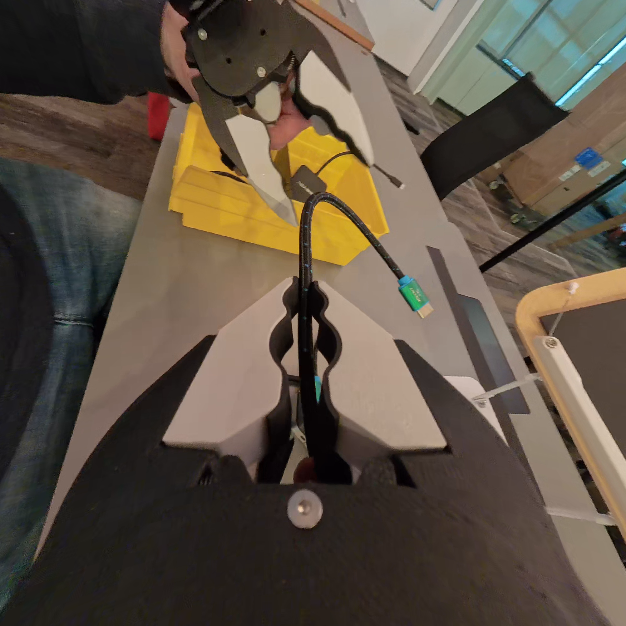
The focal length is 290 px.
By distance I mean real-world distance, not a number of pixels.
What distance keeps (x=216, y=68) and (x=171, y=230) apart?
225 millimetres

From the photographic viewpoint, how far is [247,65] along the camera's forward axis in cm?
20.1

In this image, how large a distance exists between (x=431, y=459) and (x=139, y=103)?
2063 millimetres

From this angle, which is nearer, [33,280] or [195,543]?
[195,543]

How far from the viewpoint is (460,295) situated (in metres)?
0.65

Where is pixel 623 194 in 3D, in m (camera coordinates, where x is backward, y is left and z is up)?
(-4.497, -4.679, 1.783)

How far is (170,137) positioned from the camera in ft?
1.52

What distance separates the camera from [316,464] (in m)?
0.12

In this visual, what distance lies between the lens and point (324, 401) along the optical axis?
74 mm

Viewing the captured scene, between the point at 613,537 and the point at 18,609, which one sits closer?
the point at 18,609

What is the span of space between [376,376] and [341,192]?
528mm

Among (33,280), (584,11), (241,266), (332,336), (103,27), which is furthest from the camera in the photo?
(584,11)

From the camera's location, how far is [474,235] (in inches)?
106.83

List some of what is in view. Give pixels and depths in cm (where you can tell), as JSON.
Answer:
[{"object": "black braided HDMI cable", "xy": [307, 235]}, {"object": "yellow bin", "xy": [276, 228], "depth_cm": 40.4}, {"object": "small black box", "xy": [307, 183], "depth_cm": 50.9}, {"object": "grey table", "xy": [183, 284], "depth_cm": 34.8}]

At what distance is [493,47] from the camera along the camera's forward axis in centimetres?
411.5

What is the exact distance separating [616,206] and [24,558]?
6.87 meters

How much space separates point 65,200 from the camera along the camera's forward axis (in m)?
0.34

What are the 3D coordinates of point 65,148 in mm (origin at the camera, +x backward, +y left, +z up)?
(-1156, 1024, 679)
